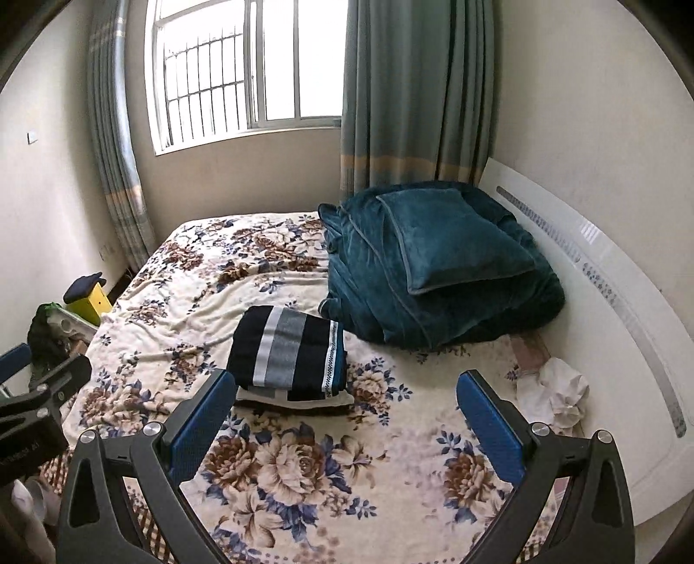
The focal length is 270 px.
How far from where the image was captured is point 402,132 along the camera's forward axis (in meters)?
1.28

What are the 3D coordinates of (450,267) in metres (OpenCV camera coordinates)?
(0.292, -0.076, 0.721)

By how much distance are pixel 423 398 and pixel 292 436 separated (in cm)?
40.0

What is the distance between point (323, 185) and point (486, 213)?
99.3 centimetres

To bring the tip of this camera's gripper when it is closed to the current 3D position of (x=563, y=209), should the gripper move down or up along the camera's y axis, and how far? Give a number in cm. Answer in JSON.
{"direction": "up", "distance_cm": 34.3}

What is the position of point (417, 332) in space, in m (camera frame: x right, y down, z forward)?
(0.197, 0.115, 0.744)

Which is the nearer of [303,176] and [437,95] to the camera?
[437,95]

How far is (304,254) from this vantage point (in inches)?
46.78

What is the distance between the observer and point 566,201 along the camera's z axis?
0.68 metres

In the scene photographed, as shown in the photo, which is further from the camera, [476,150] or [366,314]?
[476,150]

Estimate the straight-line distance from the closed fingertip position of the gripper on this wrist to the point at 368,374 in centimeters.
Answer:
70.6

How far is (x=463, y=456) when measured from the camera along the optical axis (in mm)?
593

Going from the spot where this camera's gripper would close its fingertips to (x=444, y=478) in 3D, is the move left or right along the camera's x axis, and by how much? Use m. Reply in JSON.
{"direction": "right", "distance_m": 0.258}

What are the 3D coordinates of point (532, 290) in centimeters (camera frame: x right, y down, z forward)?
(62.7, -1.1, 74.0)

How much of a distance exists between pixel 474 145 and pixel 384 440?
5.071 feet

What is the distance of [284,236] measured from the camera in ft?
4.29

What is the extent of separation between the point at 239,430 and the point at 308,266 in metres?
0.72

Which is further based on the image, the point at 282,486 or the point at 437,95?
the point at 437,95

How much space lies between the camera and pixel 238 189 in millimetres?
1536

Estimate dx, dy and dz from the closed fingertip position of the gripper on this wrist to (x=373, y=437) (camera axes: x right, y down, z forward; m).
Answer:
(0.065, 0.361, 0.519)

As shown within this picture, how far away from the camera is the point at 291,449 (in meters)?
0.61

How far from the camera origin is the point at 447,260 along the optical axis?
73.9 centimetres

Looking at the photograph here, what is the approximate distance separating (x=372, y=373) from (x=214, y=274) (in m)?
0.83

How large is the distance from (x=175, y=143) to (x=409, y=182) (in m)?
1.79

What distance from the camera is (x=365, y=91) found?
1.18 m

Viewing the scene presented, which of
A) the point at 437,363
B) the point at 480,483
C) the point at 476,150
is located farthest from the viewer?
the point at 476,150

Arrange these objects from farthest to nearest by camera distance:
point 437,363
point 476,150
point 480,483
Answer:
1. point 476,150
2. point 437,363
3. point 480,483
